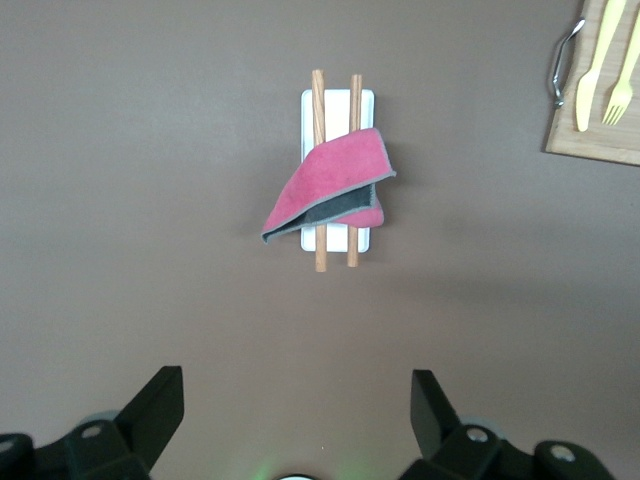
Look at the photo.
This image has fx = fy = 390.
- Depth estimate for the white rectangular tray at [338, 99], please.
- I'd say 56.0 centimetres.
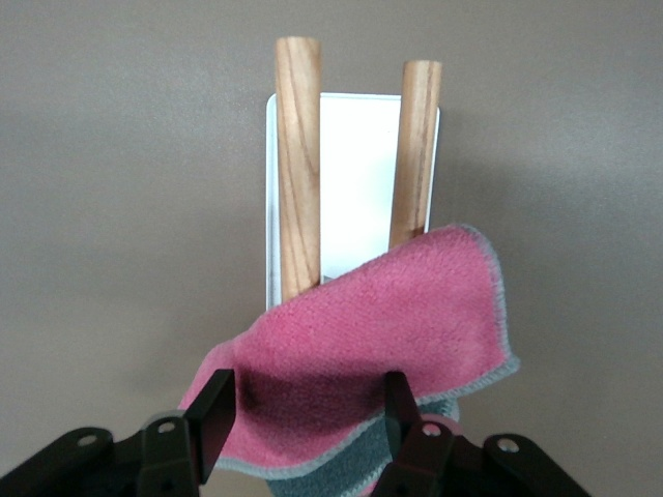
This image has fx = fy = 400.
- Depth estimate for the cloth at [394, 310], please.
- I'd say 14.8 centimetres.
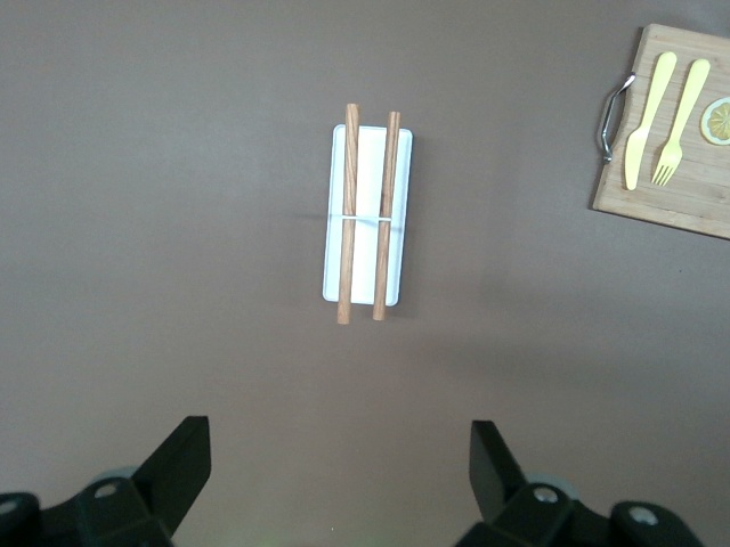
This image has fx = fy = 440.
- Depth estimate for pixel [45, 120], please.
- I'd say 60.8 centimetres.
